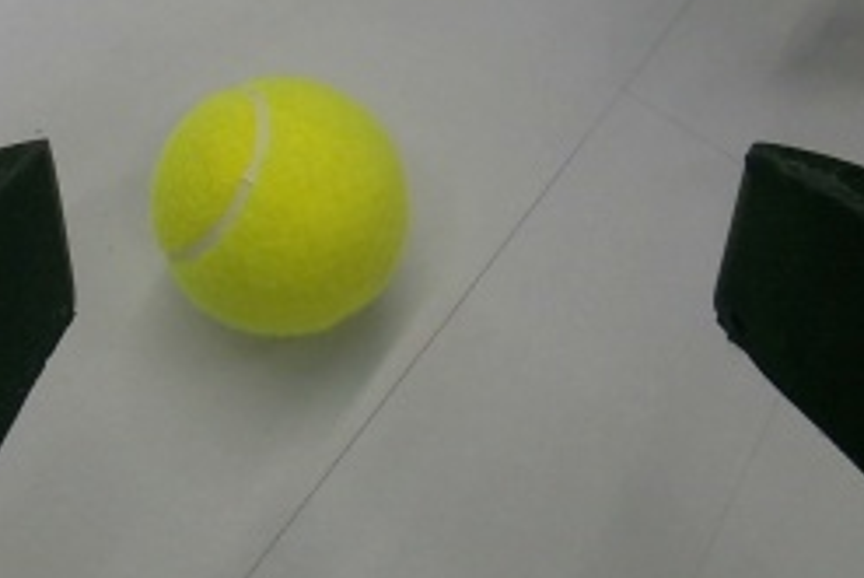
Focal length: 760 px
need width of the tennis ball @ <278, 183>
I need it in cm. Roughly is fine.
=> roughly 6 centimeters
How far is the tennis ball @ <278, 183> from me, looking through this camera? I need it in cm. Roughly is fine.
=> 17 centimeters from the camera.
